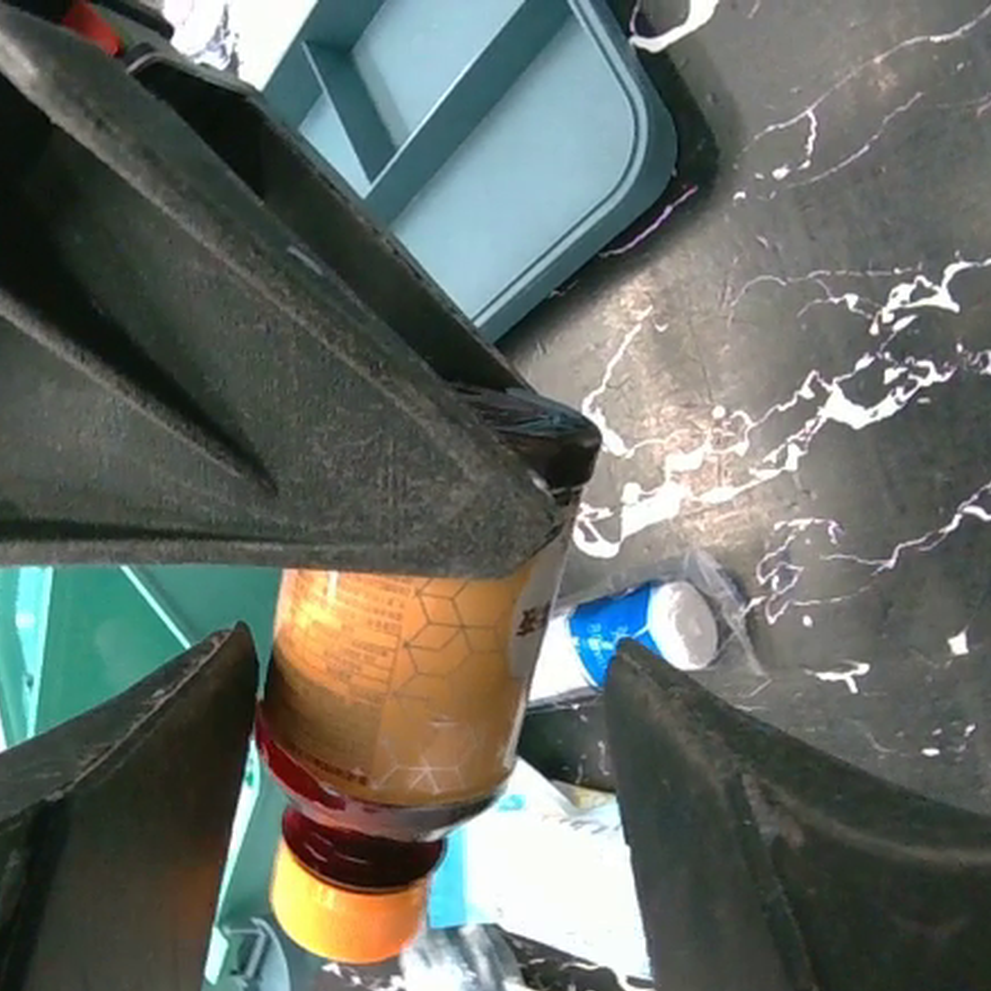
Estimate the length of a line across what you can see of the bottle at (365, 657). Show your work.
True span ≈ 3.9 cm
Endpoints: (274, 634), (525, 700)
Span in the image = √((525 - 274)² + (700 - 634)²) = 260 px
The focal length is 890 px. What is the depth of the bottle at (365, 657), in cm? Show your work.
Distance = focal length · true span / span in the image = 890 · 3.9 / 260 = 13.3 cm
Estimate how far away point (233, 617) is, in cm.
31.9
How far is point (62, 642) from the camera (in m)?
0.405
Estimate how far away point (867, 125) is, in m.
0.242
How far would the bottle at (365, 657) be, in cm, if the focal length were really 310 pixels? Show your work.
Distance = focal length · true span / span in the image = 310 · 3.9 / 260 = 4.7 cm
